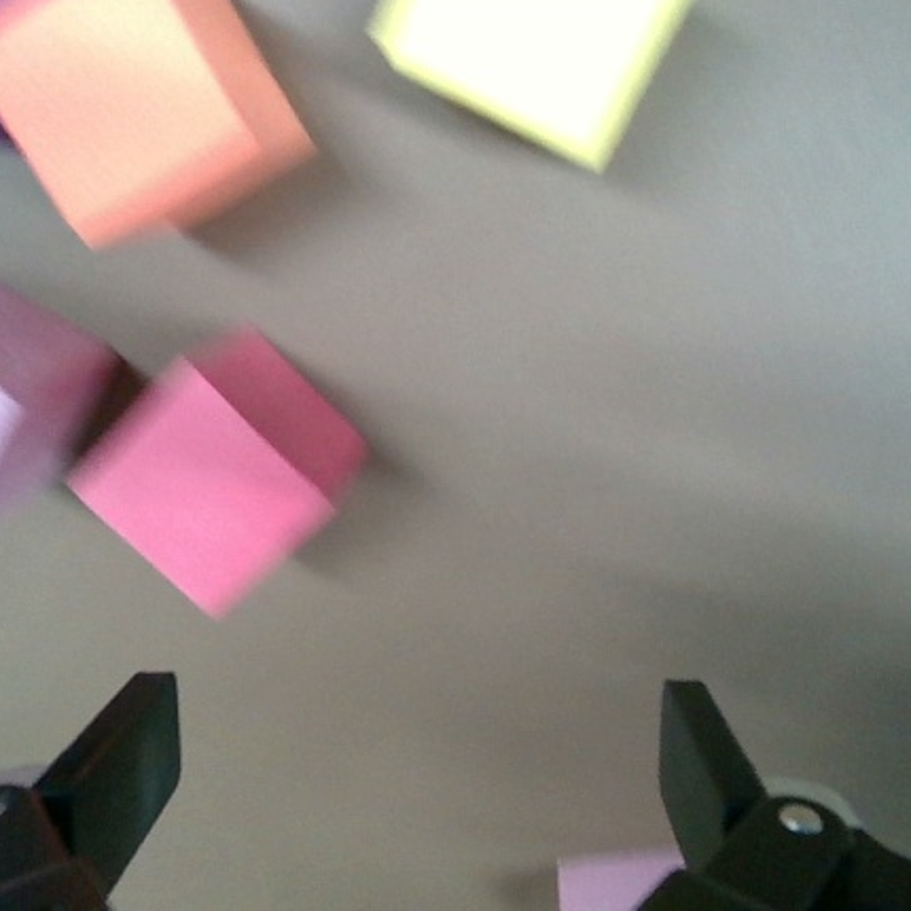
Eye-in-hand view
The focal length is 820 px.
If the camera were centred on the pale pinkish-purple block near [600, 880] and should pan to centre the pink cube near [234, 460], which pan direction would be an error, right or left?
right
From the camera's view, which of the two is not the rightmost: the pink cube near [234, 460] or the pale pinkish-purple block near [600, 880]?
the pink cube
